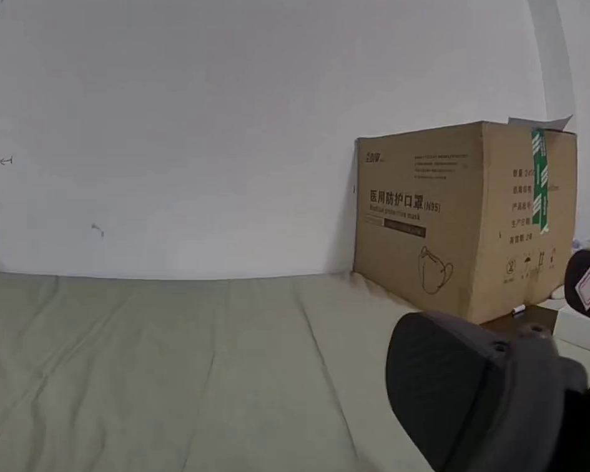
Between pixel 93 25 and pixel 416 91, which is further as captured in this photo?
pixel 416 91

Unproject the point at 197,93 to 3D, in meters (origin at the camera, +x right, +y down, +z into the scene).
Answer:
(-0.311, -0.468, 1.073)

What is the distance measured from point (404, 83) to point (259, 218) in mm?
821

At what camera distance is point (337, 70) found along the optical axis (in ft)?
4.092

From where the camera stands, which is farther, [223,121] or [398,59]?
[398,59]

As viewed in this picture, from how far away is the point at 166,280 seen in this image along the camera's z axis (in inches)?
44.68

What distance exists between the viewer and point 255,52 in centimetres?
111.9

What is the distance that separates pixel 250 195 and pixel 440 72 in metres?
1.032

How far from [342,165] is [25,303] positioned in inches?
44.83

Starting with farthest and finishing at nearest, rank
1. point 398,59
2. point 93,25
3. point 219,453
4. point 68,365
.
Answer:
1. point 398,59
2. point 93,25
3. point 68,365
4. point 219,453

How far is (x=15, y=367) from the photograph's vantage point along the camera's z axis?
0.486 m

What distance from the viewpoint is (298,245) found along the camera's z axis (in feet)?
4.287

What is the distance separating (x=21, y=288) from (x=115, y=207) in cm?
40.5

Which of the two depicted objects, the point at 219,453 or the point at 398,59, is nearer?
the point at 219,453

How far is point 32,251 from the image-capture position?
3.159 feet

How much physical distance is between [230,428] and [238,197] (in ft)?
2.721

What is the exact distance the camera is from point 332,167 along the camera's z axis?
1304 millimetres

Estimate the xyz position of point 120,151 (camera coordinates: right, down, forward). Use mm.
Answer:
(-556, -262, 1015)

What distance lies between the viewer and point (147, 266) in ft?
3.671

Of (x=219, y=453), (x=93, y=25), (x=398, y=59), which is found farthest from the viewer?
(x=398, y=59)

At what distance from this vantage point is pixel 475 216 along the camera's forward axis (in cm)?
81.9

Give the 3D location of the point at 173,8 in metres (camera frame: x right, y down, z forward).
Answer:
(-0.381, -0.772, 0.981)

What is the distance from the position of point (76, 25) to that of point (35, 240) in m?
0.762
